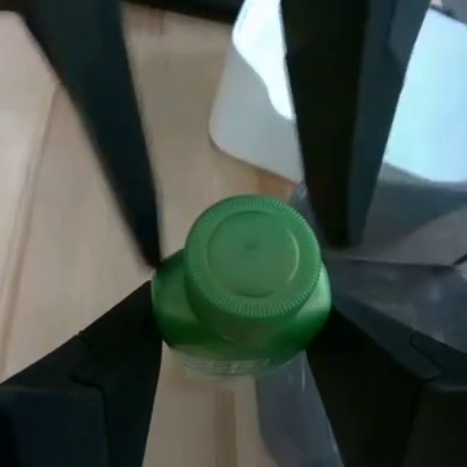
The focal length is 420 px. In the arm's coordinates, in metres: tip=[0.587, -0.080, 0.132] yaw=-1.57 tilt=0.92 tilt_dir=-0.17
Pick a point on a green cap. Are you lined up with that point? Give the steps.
Green cap: pixel (239, 279)
Going straight down, the gripper lands at: (241, 302)
Gap right in the image ≈ -0.011 m
Gap up in the image ≈ -0.009 m (measured parallel to the ground, though from here the point appears above the landing spot)
Image right, in the arm's axes = (cos(yaw), sin(yaw)) = (cos(-1.57), sin(-1.57)) = (0.001, -1.000)
Image up, in the arm's axes = (-sin(yaw), cos(yaw)) = (1.000, 0.001)
Move = gap right × image right + gap up × image up = -0.011 × (0.001, -1.000) + (-0.009) × (1.000, 0.001) = (-0.009, 0.011) m
Target = tip + move = (0.587, -0.080) + (-0.009, 0.011) = (0.578, -0.069) m
Distance to move = √((-0.009)² + 0.011²) = 0.014 m
Lined up (within 0.02 m)? 0.014 < 0.02, so yes
